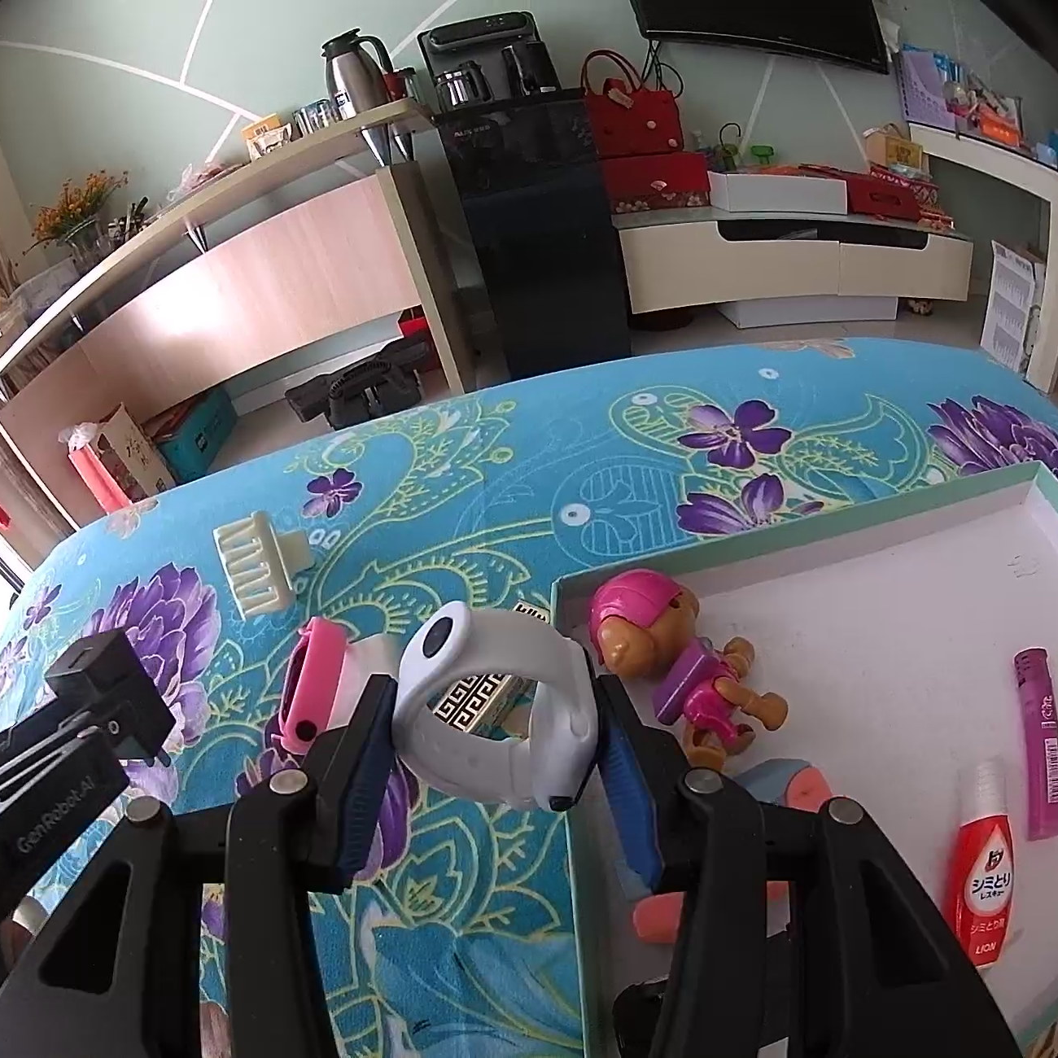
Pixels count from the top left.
the white watch at pixel [543, 769] or the tray at pixel [887, 615] in front ... The white watch.
width across the white watch at pixel [543, 769] ... 4 cm.
the tray at pixel [887, 615]–the white watch at pixel [543, 769] distance ... 16 cm.
